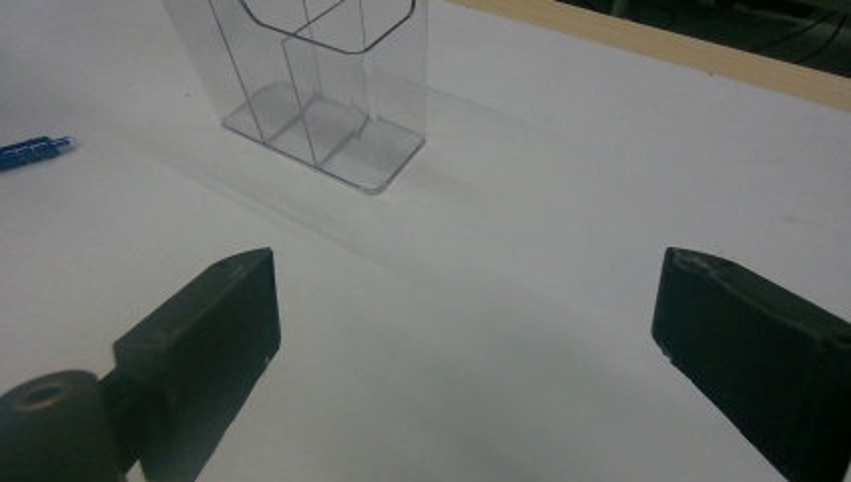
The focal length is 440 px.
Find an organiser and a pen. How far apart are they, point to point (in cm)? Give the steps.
Organiser: pixel (324, 91), depth ~ 19.9 cm
Pen: pixel (33, 151), depth ~ 25.4 cm
Offset in the image plane ~ 18.5 cm
Depth offset = 25.4 - 19.9 = 5.5 cm
Total distance = sqrt(offset in the image plane**2 + depth offset**2) = sqrt(18.5**2 + 5.5**2) = 19.3 cm
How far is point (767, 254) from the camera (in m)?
0.223
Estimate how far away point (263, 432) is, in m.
0.167
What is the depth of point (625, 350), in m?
0.189
